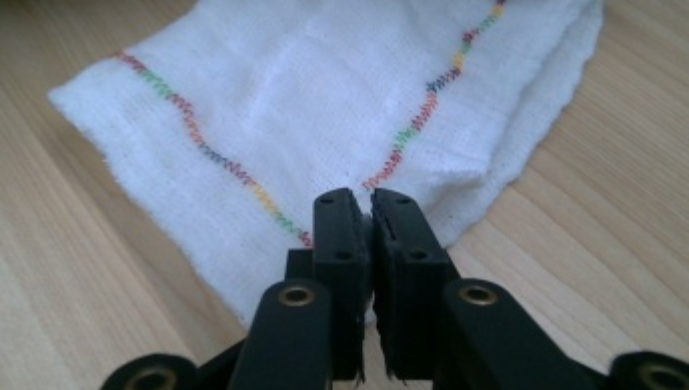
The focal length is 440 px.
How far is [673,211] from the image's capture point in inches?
6.80

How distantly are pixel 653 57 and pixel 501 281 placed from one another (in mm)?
153

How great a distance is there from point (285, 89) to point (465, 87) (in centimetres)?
7.1

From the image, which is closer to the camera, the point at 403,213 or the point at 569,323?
the point at 403,213

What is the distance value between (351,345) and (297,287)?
15mm

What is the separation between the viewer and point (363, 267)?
0.255 ft

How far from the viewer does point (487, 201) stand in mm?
161

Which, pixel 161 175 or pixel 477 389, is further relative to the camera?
pixel 161 175

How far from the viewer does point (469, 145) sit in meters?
0.16

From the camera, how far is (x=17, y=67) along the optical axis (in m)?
0.16

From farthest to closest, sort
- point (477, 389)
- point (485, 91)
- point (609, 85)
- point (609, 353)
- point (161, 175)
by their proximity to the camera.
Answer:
point (609, 85)
point (485, 91)
point (609, 353)
point (161, 175)
point (477, 389)

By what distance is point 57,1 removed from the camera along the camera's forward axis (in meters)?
0.18

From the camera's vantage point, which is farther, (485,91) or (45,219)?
(485,91)

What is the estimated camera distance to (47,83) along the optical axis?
0.533 ft

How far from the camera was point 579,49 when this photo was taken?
0.20 meters

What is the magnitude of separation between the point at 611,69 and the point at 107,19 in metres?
0.23

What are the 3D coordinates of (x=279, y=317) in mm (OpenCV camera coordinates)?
(-10, 18, 63)

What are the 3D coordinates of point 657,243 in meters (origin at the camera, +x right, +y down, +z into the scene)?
(0.115, 0.018, 0.165)

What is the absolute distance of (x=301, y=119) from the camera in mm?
151

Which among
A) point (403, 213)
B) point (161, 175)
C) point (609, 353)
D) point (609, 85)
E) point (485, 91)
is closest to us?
point (403, 213)

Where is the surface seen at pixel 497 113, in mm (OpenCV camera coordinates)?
(59, -32, 171)

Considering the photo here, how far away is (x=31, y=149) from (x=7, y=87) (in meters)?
0.03

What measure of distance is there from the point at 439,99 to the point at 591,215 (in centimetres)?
7.2
